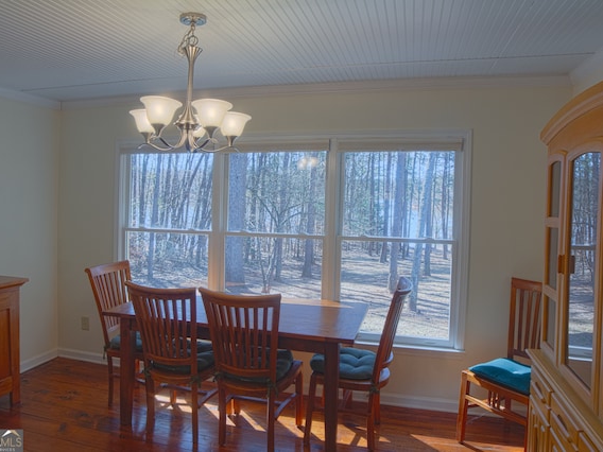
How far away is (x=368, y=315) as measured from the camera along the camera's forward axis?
11.2ft

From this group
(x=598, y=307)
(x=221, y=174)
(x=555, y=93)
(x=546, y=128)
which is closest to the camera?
(x=598, y=307)

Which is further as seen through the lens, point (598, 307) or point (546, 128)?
point (546, 128)

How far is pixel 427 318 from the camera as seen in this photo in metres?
3.33

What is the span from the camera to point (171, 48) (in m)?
2.56

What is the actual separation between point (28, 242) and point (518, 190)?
403 cm

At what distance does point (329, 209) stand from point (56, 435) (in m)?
2.41

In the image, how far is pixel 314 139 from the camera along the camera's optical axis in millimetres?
3394

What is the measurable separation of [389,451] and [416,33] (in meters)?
2.45

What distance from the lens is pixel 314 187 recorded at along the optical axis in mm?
3469

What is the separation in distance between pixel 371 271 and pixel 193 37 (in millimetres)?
2080

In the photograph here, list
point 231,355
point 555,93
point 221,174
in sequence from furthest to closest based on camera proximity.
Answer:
point 221,174 → point 555,93 → point 231,355

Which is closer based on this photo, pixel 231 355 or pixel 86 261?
pixel 231 355

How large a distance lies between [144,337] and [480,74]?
2.85 meters

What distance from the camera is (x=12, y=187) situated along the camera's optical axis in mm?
3595

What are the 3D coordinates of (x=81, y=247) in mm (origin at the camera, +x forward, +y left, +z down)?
(3993, 2057, 203)

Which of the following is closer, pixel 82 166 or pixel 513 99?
pixel 513 99

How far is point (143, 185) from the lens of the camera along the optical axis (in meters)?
3.89

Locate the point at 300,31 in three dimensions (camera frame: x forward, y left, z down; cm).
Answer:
(232, 0, -105)

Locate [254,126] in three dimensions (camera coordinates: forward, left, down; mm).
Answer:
(3518, 387, -812)

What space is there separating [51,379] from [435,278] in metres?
3.26

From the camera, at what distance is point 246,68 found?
2.94 m

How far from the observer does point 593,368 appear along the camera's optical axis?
1.45 m
